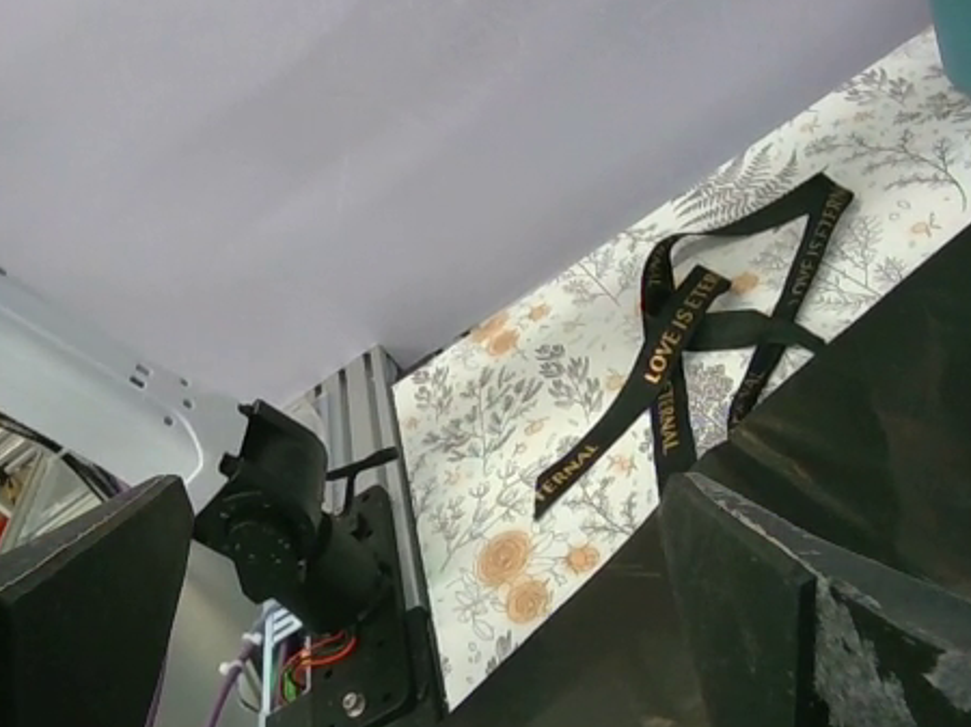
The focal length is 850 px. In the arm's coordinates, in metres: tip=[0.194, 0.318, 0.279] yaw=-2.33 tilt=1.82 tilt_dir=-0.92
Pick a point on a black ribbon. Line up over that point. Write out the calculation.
Black ribbon: pixel (676, 324)
Going straight down, the gripper lands: below the image
Offset right in the image ≈ 0.043 m
Offset up in the image ≈ 0.355 m
Image right, in the arm's axes = (cos(yaw), sin(yaw)) = (cos(-2.33), sin(-2.33)) = (-0.688, -0.725)
Image up, in the arm's axes = (-sin(yaw), cos(yaw)) = (0.725, -0.688)
Move = offset right * image right + offset up * image up = 0.043 * (-0.688, -0.725) + 0.355 * (0.725, -0.688) = (0.228, -0.275) m
Target = tip + move = (0.194, 0.318) + (0.228, -0.275) = (0.422, 0.043) m
Distance to move = sqrt(0.228^2 + (-0.275)^2) = 0.357 m
Lined up to begin with (within 0.02 m)? 0.357 >= 0.02, so no
